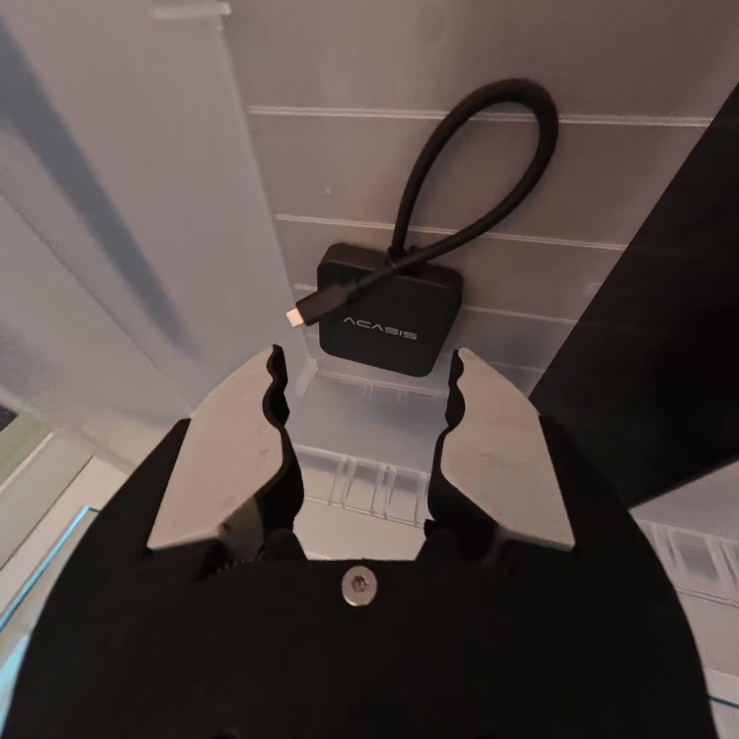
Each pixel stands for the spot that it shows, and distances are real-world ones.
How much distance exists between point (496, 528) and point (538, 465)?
22 millimetres

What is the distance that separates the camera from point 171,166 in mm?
122

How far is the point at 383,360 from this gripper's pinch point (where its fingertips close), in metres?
0.017

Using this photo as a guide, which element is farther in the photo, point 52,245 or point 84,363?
point 84,363

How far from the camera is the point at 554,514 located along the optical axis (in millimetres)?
65

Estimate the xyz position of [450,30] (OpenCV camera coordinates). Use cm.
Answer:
(2.0, -8.5, 7.7)

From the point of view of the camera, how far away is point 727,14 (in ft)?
0.216

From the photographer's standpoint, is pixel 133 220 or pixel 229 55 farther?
pixel 133 220

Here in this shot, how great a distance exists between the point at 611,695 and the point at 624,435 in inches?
2.73

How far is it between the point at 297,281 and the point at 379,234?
50mm

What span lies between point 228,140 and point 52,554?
327.7 cm

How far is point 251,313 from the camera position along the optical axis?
0.179 meters

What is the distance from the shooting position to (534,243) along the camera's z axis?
11.1 cm

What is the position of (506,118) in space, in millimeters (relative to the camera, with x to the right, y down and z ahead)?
(39, -71, 87)

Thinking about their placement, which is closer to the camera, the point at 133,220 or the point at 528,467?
the point at 528,467

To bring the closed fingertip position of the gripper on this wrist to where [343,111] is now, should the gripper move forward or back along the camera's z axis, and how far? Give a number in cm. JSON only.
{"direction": "back", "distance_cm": 4.9}

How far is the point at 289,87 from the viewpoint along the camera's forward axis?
0.308 feet

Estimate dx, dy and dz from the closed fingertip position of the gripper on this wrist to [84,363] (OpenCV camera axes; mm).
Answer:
(-267, 2, 147)

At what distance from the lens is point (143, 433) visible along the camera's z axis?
409 millimetres

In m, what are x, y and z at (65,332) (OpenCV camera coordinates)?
(-0.248, -0.030, 0.253)

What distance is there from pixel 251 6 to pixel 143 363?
258 mm

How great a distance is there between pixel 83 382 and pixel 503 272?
419mm

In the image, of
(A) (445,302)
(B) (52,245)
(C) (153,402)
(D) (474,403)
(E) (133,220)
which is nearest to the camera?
(D) (474,403)

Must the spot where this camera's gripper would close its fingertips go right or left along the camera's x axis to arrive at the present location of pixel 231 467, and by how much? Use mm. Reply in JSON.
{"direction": "left", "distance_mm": 32}

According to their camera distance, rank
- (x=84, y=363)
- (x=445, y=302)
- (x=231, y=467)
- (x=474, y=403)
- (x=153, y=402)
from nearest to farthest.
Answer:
(x=231, y=467) → (x=474, y=403) → (x=445, y=302) → (x=84, y=363) → (x=153, y=402)

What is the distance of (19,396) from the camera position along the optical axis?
1.336ft

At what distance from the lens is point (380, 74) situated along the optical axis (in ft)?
0.284
